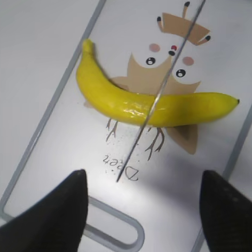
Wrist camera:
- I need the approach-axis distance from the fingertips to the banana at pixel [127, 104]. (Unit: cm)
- 15.9 cm
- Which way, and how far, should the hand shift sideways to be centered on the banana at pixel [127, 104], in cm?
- left: 1.5 cm
